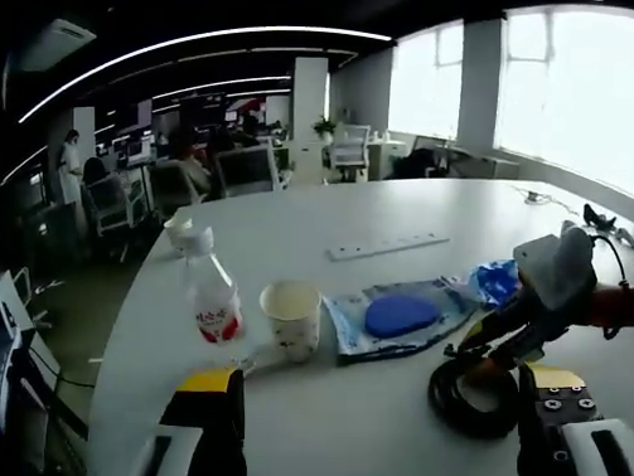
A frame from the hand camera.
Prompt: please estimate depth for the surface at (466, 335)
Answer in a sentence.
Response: The z-distance from the camera to the surface at (466, 335) is 0.27 m.

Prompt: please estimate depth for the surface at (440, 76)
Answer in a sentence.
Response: The z-distance from the camera to the surface at (440, 76) is 2.89 m.

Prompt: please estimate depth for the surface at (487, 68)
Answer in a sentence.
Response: The z-distance from the camera to the surface at (487, 68) is 2.08 m.

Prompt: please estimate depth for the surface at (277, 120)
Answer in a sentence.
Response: The z-distance from the camera to the surface at (277, 120) is 5.95 m.

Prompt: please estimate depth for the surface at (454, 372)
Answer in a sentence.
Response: The z-distance from the camera to the surface at (454, 372) is 0.24 m.

